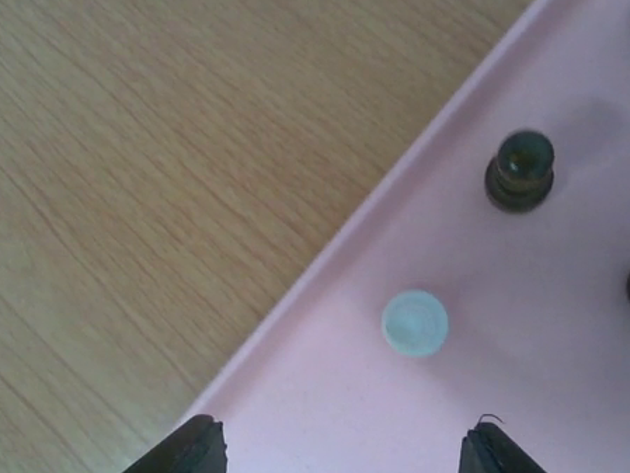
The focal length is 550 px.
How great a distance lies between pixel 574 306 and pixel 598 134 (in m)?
0.04

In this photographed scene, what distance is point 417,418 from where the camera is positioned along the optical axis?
0.13 m

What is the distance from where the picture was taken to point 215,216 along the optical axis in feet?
0.51

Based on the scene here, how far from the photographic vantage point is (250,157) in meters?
0.15

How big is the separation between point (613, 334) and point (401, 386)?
50mm

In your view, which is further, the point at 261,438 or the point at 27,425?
the point at 27,425

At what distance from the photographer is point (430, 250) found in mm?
134

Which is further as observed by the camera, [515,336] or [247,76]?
[247,76]

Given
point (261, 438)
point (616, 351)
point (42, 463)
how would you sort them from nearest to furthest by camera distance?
point (616, 351)
point (261, 438)
point (42, 463)

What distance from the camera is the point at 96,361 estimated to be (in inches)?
6.29

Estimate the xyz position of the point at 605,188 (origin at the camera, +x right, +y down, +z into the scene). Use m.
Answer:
(0.068, -0.011, 0.125)

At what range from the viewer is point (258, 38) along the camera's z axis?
0.16m

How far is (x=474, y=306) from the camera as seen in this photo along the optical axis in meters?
0.13

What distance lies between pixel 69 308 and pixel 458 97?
0.405 feet

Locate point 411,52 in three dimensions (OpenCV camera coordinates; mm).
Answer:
(25, -48, 144)

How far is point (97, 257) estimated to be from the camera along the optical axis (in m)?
0.16

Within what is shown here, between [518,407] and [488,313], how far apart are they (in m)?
0.02

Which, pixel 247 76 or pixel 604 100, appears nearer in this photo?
pixel 604 100

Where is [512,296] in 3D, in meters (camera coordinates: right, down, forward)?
(0.047, 0.014, 0.128)

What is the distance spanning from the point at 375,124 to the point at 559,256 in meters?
0.06

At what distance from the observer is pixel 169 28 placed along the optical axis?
164mm

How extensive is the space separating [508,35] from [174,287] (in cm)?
10.7

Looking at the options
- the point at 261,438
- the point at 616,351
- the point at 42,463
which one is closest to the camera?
the point at 616,351
